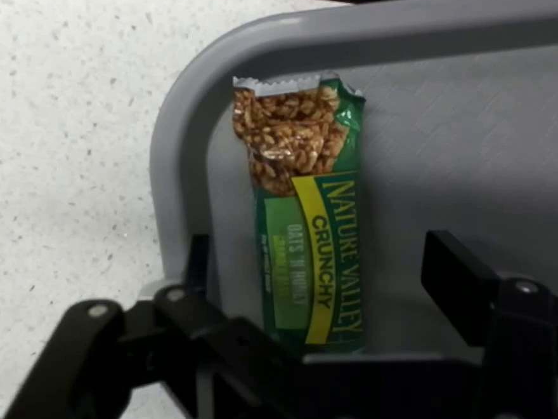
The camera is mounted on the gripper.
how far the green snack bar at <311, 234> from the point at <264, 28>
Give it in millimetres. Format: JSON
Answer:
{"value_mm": 75}
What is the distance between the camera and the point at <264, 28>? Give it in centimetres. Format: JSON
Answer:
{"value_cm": 16.2}
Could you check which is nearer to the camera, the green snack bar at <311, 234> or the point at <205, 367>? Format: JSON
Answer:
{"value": "point at <205, 367>"}
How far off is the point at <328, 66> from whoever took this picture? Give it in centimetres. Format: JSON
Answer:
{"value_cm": 18.0}
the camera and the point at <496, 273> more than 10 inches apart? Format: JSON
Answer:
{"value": false}
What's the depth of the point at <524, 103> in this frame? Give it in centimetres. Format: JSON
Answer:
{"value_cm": 19.0}
